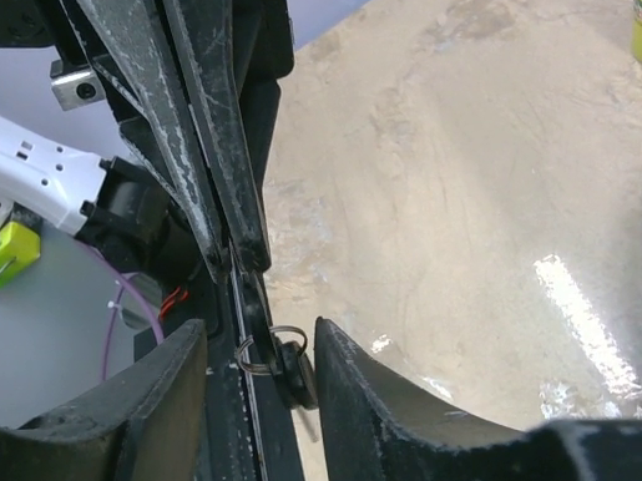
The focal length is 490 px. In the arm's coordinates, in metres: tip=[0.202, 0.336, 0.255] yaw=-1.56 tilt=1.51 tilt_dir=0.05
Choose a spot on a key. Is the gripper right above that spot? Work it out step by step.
Key: pixel (293, 374)
Spot straight below the gripper: (461, 477)
Gap right in the picture ≈ 0.012 m (measured in the arm's xy plane; from this camera angle, the point appears left of the landing spot)
Gap up in the picture ≈ -0.018 m (measured in the arm's xy plane; from this camera angle, the point appears above the landing spot)
Picture right, in the arm's axes = (cos(yaw), sin(yaw)) = (cos(-1.56), sin(-1.56)) = (0.011, -1.000)
Picture up, in the arm's axes = (-sin(yaw), cos(yaw)) = (1.000, 0.011)
Move = gap right * picture right + gap up * picture up = 0.012 * (0.011, -1.000) + (-0.018) * (1.000, 0.011) = (-0.018, -0.012) m
Goal = tip + move = (0.202, 0.336) + (-0.018, -0.012) = (0.184, 0.324) m
Distance to move = sqrt((-0.018)^2 + (-0.012)^2) = 0.022 m
Lined up (within 0.02 m)? 0.022 >= 0.02, so no
